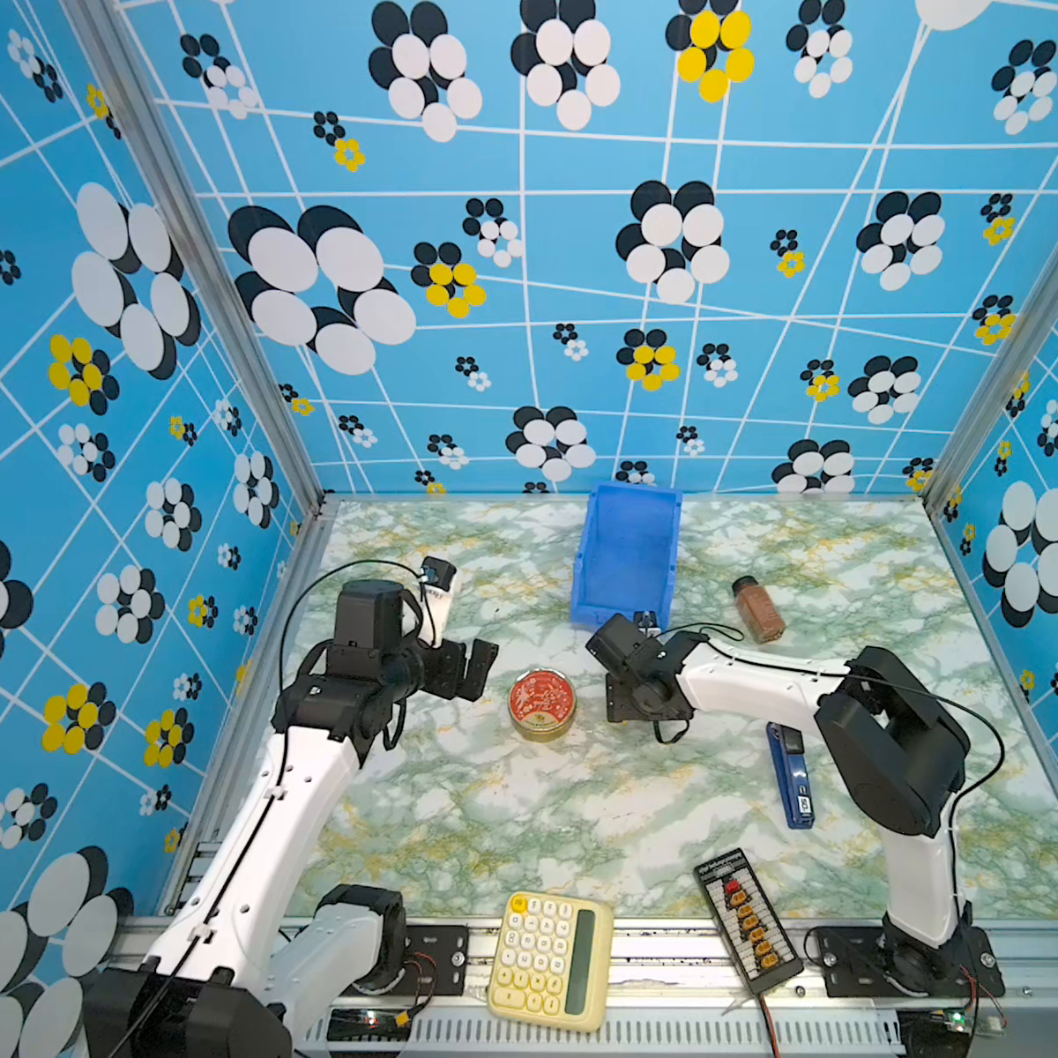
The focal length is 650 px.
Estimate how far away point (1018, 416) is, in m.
1.03
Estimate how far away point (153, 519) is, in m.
0.83
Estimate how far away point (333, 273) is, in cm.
93.1
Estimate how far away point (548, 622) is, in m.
1.06
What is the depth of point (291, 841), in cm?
46.2
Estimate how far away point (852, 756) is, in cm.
51.6
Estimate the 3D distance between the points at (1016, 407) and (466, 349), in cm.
87.8
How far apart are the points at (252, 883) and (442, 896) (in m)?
0.42
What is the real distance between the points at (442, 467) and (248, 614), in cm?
41.9
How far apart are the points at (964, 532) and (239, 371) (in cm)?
126.1
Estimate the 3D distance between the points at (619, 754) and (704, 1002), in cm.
30.2
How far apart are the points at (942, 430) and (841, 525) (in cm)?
24.0
